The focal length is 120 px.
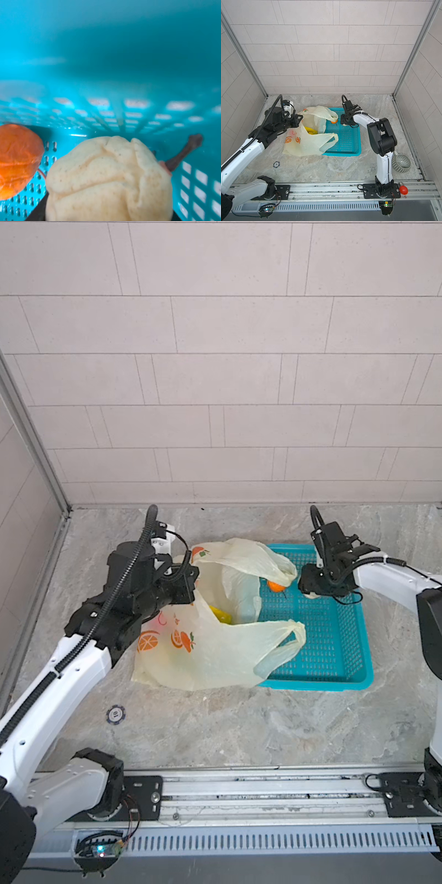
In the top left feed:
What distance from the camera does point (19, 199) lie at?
13.9cm

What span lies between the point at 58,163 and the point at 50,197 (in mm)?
17

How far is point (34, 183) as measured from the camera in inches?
5.28

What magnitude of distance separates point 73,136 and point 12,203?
0.111 meters

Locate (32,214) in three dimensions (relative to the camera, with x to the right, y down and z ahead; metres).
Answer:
(-0.040, 0.050, 0.059)

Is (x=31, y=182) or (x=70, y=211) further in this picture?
(x=31, y=182)

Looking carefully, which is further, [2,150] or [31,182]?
[31,182]

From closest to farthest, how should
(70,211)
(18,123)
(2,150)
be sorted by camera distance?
(70,211) → (2,150) → (18,123)

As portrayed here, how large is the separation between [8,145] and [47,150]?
45mm

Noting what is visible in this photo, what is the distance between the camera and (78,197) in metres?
0.059

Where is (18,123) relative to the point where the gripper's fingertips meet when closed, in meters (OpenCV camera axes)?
(-0.084, -0.044, 0.024)

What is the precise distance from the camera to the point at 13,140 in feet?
0.313

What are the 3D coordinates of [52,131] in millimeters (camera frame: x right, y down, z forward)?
(-61, 21, 127)

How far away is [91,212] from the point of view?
55 mm

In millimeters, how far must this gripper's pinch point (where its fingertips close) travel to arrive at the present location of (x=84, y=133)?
51

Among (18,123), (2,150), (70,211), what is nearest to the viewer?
(70,211)

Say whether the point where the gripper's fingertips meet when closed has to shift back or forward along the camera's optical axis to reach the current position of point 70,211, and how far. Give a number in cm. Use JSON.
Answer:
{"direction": "back", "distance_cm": 3.5}

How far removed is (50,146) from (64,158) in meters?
0.065

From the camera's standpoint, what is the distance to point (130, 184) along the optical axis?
60 mm

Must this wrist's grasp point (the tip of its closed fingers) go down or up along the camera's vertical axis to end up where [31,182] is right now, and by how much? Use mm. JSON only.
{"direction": "down", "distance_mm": 22}

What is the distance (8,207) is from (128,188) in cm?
17.1

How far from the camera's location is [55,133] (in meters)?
0.128

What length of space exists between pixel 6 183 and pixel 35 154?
0.084 feet

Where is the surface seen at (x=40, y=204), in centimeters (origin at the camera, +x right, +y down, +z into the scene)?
(-3.9, 4.9, 6.5)

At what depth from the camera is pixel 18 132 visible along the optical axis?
10.1 cm

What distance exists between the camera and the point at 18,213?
0.139 metres

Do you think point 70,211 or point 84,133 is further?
point 84,133
